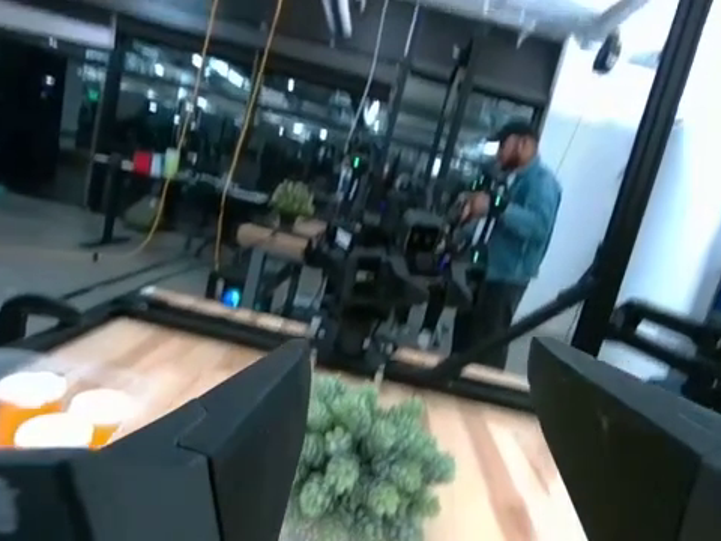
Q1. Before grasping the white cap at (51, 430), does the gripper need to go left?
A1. yes

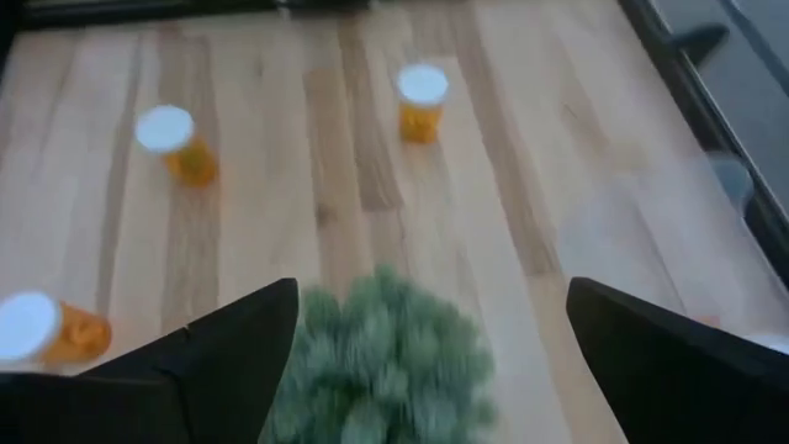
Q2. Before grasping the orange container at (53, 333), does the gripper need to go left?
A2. yes

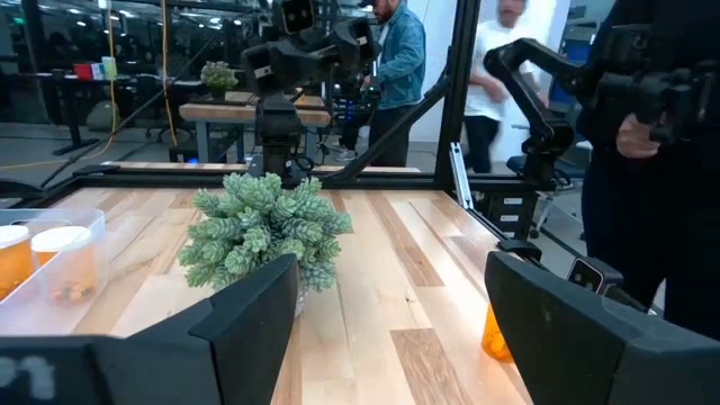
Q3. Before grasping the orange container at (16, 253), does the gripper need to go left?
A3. yes

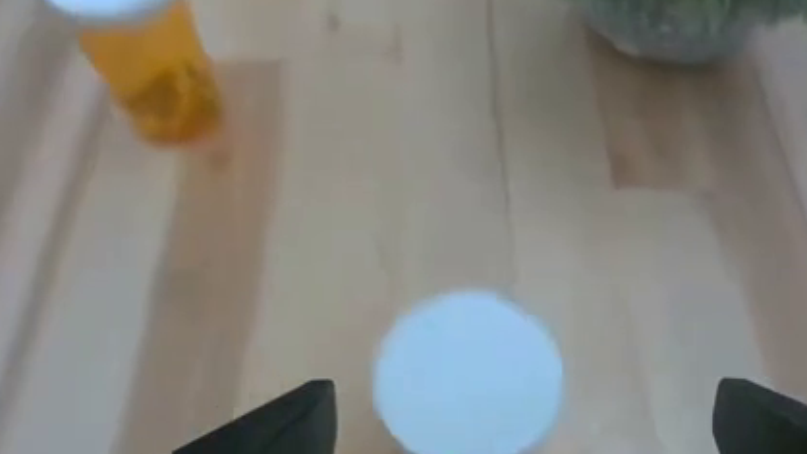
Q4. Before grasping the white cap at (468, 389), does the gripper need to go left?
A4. yes

